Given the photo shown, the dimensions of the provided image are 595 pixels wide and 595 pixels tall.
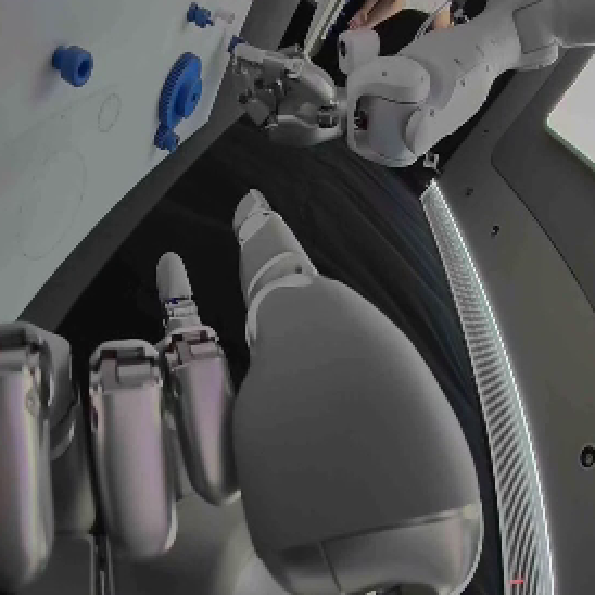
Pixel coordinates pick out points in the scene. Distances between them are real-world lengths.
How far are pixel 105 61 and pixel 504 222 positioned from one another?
97.21 inches

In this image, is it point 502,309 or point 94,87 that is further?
point 502,309

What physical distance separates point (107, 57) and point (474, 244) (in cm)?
246.3

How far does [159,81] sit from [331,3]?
1.552 m

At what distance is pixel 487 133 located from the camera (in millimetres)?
2470

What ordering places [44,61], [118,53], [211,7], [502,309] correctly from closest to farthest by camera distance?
[44,61]
[118,53]
[211,7]
[502,309]

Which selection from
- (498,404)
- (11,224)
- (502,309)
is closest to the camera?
(11,224)

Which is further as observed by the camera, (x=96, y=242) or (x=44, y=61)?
(x=96, y=242)

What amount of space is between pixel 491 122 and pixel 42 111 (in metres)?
3.460

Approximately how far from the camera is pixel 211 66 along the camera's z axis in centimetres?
29.5

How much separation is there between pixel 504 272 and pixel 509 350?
48.7 cm

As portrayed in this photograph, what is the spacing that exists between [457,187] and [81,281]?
2985mm

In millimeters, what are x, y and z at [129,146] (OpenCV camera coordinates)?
(-136, -103, 204)

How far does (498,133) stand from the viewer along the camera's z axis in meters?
2.341

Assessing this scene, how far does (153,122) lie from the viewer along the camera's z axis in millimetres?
226

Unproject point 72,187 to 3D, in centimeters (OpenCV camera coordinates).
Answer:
(-14.5, -6.1, 15.0)

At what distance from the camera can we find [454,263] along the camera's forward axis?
2063 millimetres

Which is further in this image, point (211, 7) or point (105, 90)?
point (211, 7)

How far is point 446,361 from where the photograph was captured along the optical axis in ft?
4.547

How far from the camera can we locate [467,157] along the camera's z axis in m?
2.569

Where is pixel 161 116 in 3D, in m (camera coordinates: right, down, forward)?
(-0.118, -0.134, 0.226)

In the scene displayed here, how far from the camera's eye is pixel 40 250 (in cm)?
13.8

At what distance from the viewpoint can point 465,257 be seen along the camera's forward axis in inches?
79.52
